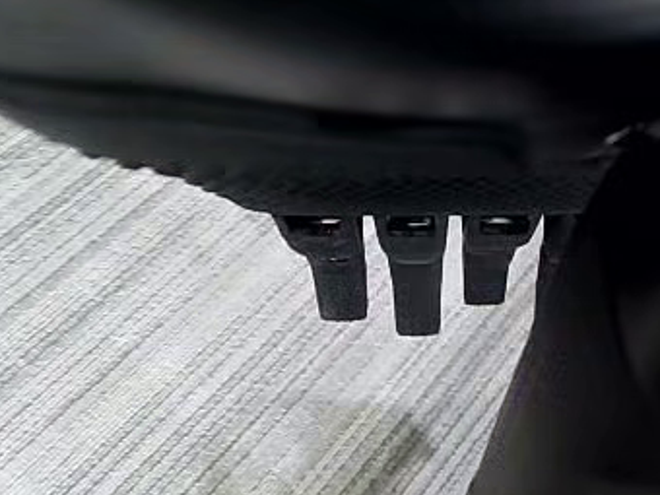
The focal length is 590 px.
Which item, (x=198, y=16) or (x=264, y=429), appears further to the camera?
(x=264, y=429)

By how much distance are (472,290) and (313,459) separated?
1.551 feet

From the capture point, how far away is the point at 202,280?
633 millimetres

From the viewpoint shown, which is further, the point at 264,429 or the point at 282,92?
the point at 264,429

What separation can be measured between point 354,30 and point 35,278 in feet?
2.09

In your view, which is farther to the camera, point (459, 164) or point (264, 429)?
point (264, 429)

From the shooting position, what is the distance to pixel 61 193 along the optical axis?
2.141 ft

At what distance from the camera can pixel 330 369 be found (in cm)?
61.3

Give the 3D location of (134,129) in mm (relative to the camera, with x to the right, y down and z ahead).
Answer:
(-21, -13, 73)

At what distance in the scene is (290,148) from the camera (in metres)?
0.07

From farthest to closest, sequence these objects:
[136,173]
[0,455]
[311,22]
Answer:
[136,173], [0,455], [311,22]

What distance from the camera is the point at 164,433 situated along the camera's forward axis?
0.59 metres

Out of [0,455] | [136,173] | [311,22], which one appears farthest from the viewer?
[136,173]

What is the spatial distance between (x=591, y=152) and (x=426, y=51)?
0.92 inches

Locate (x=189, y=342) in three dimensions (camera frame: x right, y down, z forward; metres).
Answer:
(-0.132, 0.094, 0.618)

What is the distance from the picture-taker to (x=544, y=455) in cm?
6.8

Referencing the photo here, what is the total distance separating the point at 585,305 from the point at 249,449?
573mm

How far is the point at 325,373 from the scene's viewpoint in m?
0.61

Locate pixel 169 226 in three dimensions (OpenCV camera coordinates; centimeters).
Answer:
(-15.4, -2.0, 64.6)

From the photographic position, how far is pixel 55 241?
0.64m

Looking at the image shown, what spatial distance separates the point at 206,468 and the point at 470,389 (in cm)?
26.7

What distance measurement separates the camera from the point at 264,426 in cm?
59.9
